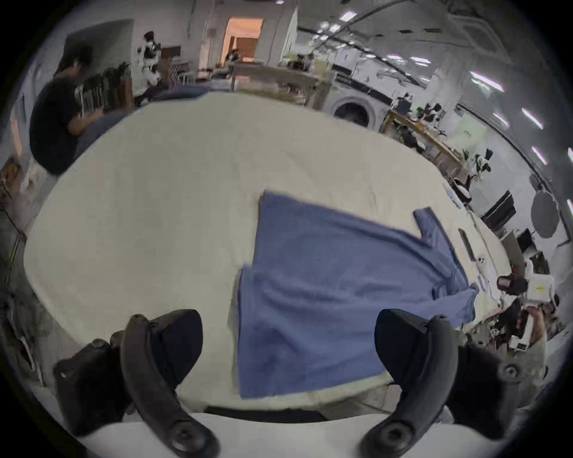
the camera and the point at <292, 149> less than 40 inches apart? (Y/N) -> Y
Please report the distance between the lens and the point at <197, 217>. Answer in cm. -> around 26.4 centimetres
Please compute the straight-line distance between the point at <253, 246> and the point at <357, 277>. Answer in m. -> around 0.191 metres
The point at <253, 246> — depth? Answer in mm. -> around 266 millimetres
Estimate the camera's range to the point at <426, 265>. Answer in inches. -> around 13.8 inches
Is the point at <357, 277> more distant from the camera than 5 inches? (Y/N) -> Y
